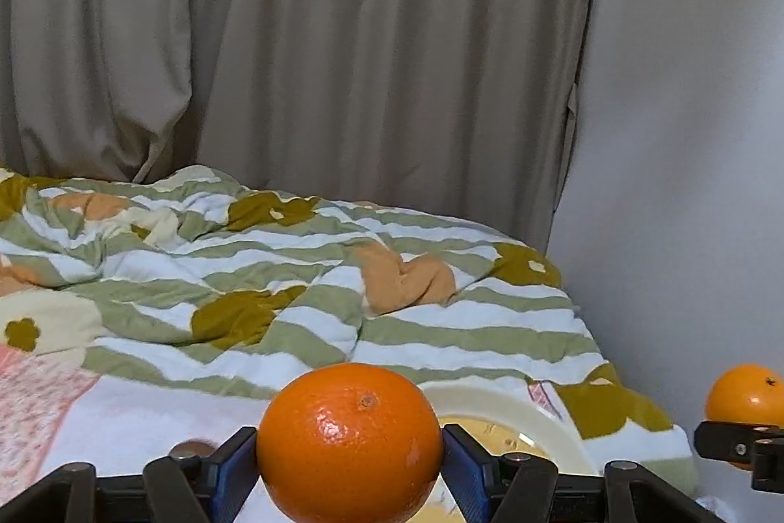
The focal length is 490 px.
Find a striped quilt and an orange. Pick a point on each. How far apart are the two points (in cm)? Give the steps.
Striped quilt: at (194, 279), depth ≈ 87.9 cm
Orange: at (349, 443), depth ≈ 12.1 cm
Gap in the image plane ≈ 31.8 cm
Depth gap = 87.9 - 12.1 = 75.8 cm
Total distance = sqrt(gap in the image plane^2 + depth gap^2) = sqrt(31.8^2 + 75.8^2) = 82.2 cm
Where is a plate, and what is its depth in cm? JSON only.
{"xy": [504, 423], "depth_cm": 42.4}
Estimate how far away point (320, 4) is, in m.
1.106
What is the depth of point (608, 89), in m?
1.028
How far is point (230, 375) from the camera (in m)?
0.663
